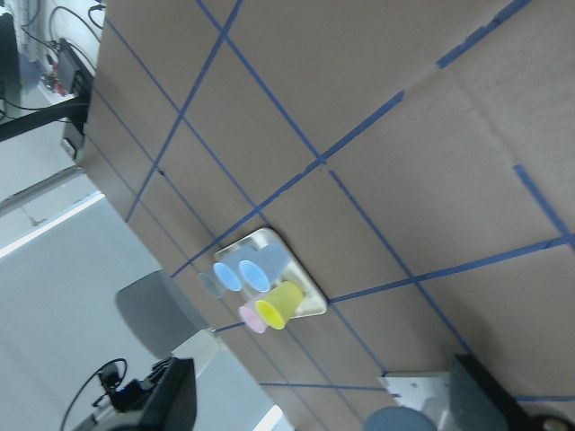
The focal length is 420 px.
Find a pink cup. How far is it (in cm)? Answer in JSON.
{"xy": [248, 313], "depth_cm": 93.5}
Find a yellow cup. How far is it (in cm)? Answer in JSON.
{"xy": [282, 301], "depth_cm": 85.6}
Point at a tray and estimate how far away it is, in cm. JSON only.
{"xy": [314, 304], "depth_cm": 88.6}
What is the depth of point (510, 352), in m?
0.60
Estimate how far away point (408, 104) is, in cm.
49.5
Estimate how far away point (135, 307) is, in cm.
199.8
